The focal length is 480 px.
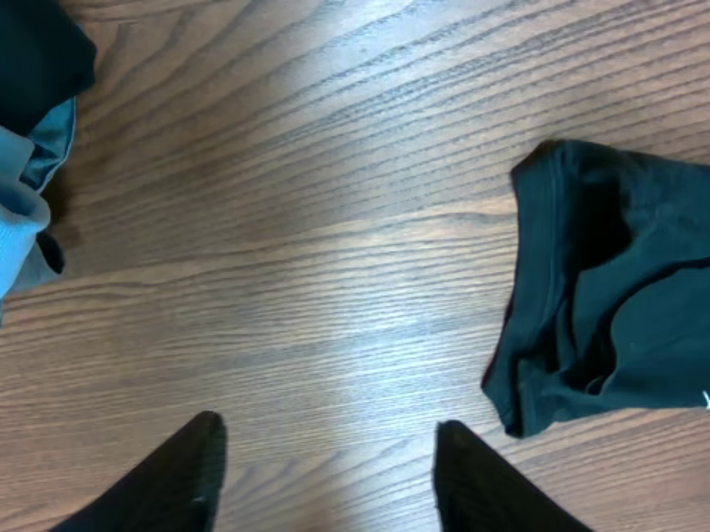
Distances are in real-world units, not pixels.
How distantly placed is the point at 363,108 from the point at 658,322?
22.0cm

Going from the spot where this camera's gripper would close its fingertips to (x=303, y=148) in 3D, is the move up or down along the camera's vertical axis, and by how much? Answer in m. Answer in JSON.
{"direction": "up", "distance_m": 0.096}

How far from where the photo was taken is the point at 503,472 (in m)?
0.07

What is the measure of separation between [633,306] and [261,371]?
8.99 inches

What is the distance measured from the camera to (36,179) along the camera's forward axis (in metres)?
0.22

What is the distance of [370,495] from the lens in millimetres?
355

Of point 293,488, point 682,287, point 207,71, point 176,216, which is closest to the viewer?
point 207,71

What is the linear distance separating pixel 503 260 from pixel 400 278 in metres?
0.06

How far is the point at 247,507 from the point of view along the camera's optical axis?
34.9 cm

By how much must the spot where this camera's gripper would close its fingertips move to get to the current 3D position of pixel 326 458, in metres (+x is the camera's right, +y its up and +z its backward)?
(-0.015, -0.102, -0.242)

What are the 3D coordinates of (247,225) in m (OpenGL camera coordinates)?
(-0.060, 0.023, -0.265)

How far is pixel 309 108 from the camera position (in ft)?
0.80

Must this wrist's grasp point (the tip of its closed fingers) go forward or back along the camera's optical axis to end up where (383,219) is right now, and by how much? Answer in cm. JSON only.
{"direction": "forward", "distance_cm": 17.7}

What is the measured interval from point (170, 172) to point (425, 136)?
0.14 meters

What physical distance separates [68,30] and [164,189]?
0.10 meters

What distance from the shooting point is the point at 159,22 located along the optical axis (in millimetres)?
223

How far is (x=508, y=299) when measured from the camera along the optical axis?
0.30 metres

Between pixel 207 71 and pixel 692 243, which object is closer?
pixel 207 71

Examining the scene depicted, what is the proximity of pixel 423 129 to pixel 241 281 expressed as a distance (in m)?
0.13

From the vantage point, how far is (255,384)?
1.008 ft

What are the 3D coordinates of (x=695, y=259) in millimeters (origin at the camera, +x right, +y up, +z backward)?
(196, 4, -284)

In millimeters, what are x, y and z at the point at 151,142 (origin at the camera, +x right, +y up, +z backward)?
(-105, 64, -243)

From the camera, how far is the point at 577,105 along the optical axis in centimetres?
25.8

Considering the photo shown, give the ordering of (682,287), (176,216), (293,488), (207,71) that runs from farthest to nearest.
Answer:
1. (293,488)
2. (682,287)
3. (176,216)
4. (207,71)

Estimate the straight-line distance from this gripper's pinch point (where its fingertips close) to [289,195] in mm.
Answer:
184

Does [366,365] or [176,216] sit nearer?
[176,216]

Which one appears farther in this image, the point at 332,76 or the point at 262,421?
the point at 262,421
